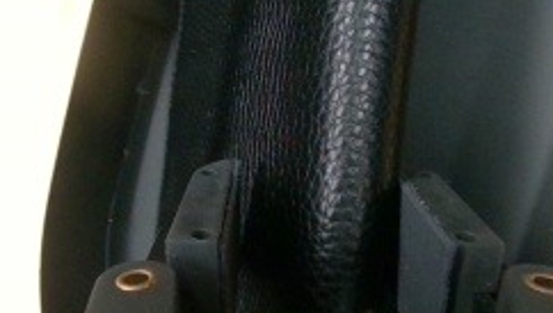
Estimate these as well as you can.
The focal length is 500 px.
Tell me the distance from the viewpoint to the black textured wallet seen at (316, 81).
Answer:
~9.9 cm.
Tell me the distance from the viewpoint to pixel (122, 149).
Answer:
~18.8 cm.
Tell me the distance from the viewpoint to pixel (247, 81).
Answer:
~13.0 cm.
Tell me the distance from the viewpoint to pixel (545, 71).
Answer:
~12.4 cm.
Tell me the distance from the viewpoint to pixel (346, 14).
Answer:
~9.7 cm.
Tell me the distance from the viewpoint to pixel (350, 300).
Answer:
~9.1 cm.
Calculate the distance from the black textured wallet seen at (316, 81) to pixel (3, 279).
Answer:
~20.8 cm.
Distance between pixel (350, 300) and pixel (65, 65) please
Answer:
~19.0 cm.
